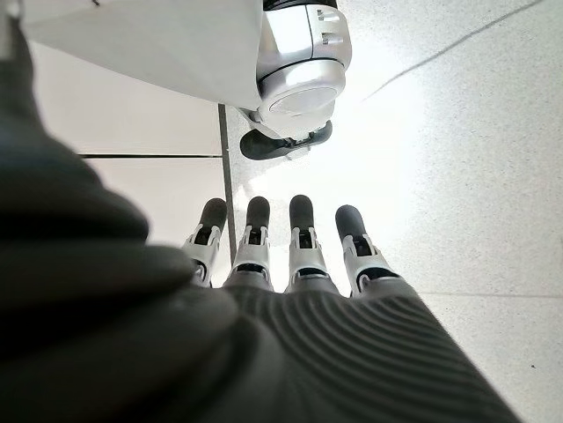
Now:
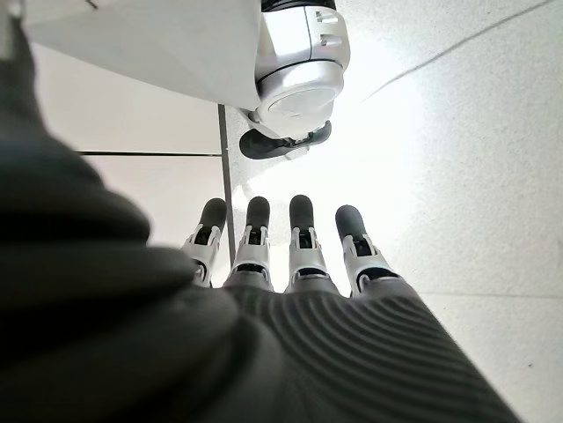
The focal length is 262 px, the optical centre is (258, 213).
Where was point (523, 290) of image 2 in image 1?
[526, 290]
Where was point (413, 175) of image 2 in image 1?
[415, 175]
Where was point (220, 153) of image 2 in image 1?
[220, 154]
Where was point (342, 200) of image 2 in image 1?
[342, 200]
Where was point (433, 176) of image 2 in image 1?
[434, 176]
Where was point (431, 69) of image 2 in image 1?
[432, 67]
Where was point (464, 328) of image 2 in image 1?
[466, 328]
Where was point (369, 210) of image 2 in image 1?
[369, 209]
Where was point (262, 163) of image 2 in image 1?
[263, 164]
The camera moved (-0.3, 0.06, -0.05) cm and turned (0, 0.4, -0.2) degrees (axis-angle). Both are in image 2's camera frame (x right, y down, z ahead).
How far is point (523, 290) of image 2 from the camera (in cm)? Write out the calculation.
Same point in image 1: (526, 290)
Lens distortion: small
Without the rotation = (526, 290) rotated by (0, -0.4, 0.2) degrees = (522, 290)
Parallax in x = 522 − 523 = -1 px, too small to triangulate
Estimated depth ≈ 49.4 cm
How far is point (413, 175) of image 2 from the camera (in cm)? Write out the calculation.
Same point in image 1: (415, 175)
Lens distortion: small
Without the rotation = (415, 175) rotated by (0, -0.4, 0.2) degrees = (413, 176)
Parallax in y = 176 − 175 = 1 px, too small to triangulate
Estimated depth ≈ 51.0 cm
